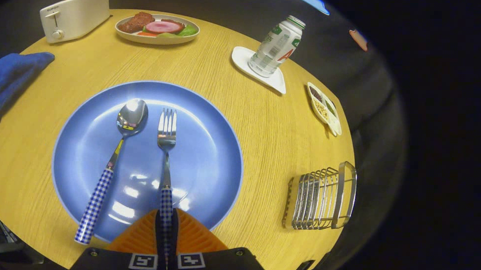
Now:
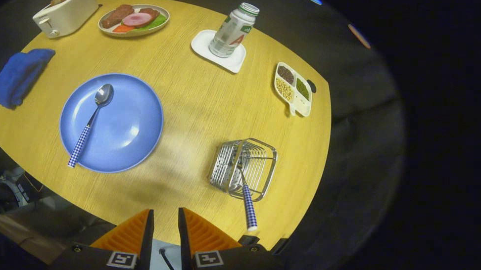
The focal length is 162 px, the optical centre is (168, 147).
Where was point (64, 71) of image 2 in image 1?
[66, 80]
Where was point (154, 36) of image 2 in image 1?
[187, 48]
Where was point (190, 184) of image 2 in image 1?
[265, 236]
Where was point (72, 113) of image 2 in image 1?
[78, 142]
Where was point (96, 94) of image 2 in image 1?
[120, 114]
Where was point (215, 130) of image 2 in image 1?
[284, 164]
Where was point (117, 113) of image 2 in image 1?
[159, 148]
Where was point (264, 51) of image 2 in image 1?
[290, 70]
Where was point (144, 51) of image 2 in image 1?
[179, 62]
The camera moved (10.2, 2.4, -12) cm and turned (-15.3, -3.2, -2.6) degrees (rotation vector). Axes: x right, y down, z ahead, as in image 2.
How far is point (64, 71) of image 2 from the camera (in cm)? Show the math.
Same point in image 1: (66, 80)
Lens distortion: too large to triangulate
Depth by eye ≈ 30.3 cm
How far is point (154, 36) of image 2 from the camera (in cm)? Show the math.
Same point in image 1: (187, 48)
Lens distortion: too large to triangulate
Depth by eye ≈ 32.7 cm
